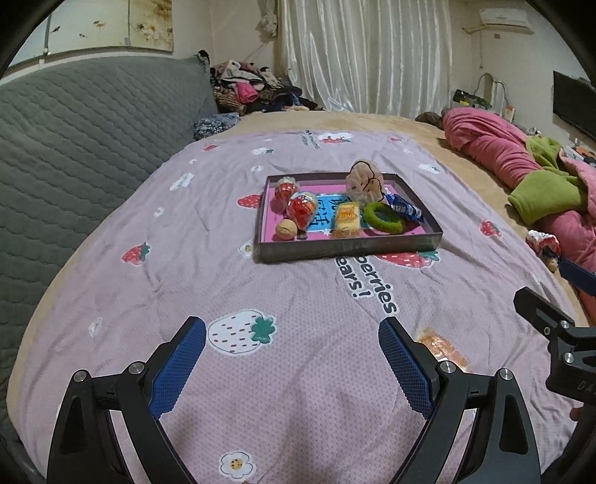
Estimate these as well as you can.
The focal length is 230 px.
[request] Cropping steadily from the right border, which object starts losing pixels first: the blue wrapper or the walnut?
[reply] The blue wrapper.
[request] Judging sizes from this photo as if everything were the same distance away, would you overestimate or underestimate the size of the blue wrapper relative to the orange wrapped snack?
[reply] Underestimate.
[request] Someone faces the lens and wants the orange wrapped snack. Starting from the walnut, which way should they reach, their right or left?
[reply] Left.
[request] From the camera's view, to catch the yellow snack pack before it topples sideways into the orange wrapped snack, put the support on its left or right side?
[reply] Right.
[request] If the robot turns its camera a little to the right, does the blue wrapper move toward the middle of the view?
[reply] Yes.
